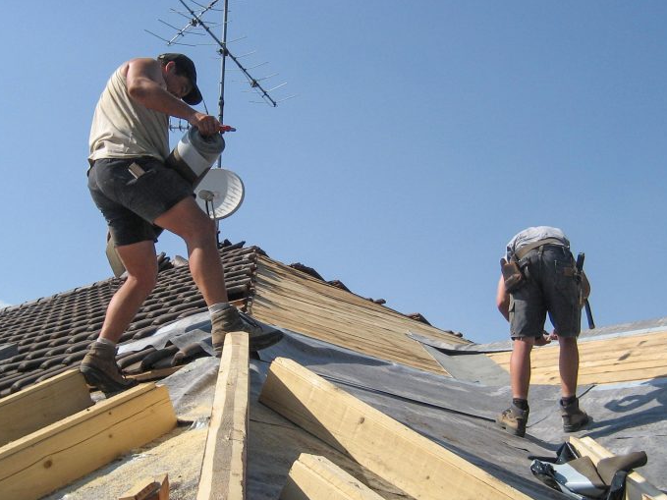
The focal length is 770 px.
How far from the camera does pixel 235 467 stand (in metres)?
1.47

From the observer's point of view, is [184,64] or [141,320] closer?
[184,64]

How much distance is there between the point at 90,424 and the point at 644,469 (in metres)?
2.24

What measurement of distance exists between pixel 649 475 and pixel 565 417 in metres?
1.04

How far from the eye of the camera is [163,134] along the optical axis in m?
3.49

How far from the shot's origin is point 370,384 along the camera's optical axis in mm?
4134

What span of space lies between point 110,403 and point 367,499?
3.85 ft

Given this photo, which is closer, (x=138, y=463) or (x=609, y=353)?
(x=138, y=463)

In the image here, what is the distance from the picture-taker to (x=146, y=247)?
349cm

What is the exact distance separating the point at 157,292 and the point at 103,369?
319cm

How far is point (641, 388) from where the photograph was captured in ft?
14.4

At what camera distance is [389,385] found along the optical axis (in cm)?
440

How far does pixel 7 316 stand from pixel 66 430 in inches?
296

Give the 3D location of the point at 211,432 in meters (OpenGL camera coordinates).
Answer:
(-0.27, -0.41, -1.69)

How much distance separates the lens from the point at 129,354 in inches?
152

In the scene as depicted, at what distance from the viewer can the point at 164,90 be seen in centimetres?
326

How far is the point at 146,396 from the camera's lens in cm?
250

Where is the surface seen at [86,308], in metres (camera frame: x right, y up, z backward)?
(-2.38, -0.57, -7.25)

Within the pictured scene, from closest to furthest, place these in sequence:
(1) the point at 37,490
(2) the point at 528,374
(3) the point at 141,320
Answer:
(1) the point at 37,490, (2) the point at 528,374, (3) the point at 141,320

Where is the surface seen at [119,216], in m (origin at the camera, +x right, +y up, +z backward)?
(-0.97, 0.15, -3.45)

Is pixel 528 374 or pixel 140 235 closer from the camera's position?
pixel 140 235

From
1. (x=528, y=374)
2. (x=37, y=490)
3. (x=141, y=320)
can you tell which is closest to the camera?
(x=37, y=490)

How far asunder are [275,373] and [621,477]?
4.00 ft
